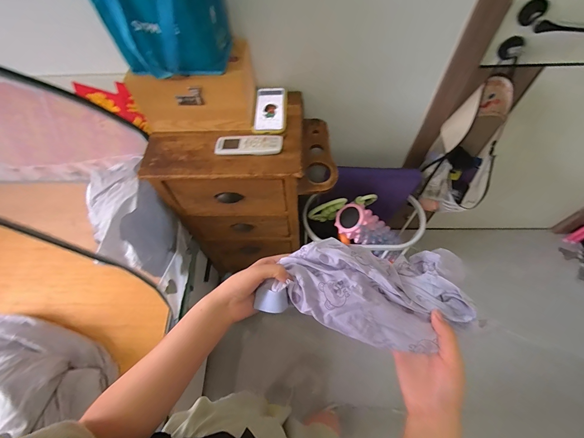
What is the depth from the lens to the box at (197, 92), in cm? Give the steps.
Edge pixels: (124, 83), (256, 84)
True size parallel to the image plane ≈ 32.8 cm
Size in pixels = √((256 − 124)² + (84 − 83)²) = 132 px
Focal length ≈ 290 px
Depth = focal length × true size ÷ size in pixels = 290 × 32.8 ÷ 132 = 72.1 cm
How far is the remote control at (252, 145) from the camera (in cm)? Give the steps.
Edge pixels: (215, 145), (283, 145)
True size parallel to the image plane ≈ 16.5 cm
Size in pixels = 283 − 215 = 68 px
Depth = focal length × true size ÷ size in pixels = 290 × 16.5 ÷ 68 = 70.4 cm
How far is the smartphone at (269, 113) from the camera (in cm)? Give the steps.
Edge pixels: (269, 87), (269, 133)
True size parallel to the image plane ≈ 12.1 cm
Size in pixels = 133 − 87 = 46 px
Depth = focal length × true size ÷ size in pixels = 290 × 12.1 ÷ 46 = 76.3 cm
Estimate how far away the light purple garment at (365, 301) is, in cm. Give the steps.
Edge pixels: (256, 290), (476, 313)
True size parallel to the image plane ≈ 26.8 cm
Size in pixels = √((476 − 256)² + (313 − 290)²) = 221 px
Depth = focal length × true size ÷ size in pixels = 290 × 26.8 ÷ 221 = 35.2 cm
